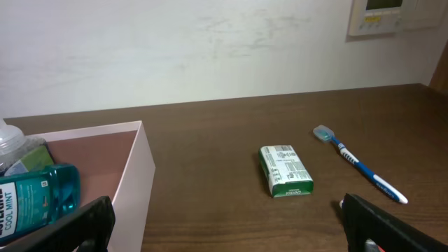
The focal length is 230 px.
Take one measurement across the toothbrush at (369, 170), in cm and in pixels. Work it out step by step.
Actual size ~ 18.6 cm
Edge pixels: (316, 127), (407, 202)
Apparent size = sqrt((407 - 316)**2 + (202 - 127)**2) = 118 px
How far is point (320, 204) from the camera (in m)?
0.298
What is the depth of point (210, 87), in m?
0.616
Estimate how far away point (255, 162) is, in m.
0.383
